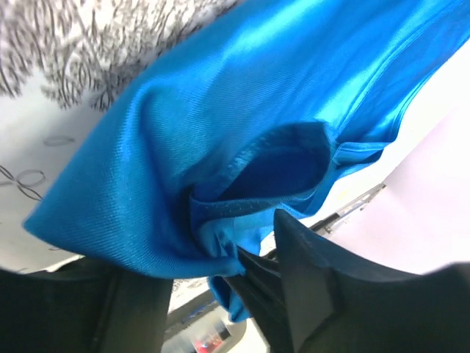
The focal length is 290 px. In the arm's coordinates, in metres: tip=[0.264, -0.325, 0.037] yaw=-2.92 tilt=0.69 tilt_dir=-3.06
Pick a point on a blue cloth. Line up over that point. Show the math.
Blue cloth: at (288, 95)
Spot straight below the gripper: (207, 192)
Offset right in the image ≈ 0.043 m
Offset up in the image ≈ 0.048 m
Image right, in the arm's axes = (cos(yaw), sin(yaw)) = (cos(-2.92), sin(-2.92)) = (-0.976, -0.220)
Image up, in the arm's axes = (-sin(yaw), cos(yaw)) = (0.220, -0.976)
Move = offset right × image right + offset up × image up = 0.043 × (-0.976, -0.220) + 0.048 × (0.220, -0.976) = (-0.031, -0.056) m
Target = tip + move = (0.264, -0.325) + (-0.031, -0.056) = (0.233, -0.381) m
Length of the move = √((-0.031)² + (-0.056)²) = 0.064 m
Already lined up (within 0.02 m)? 0.064 ≥ 0.02, so no
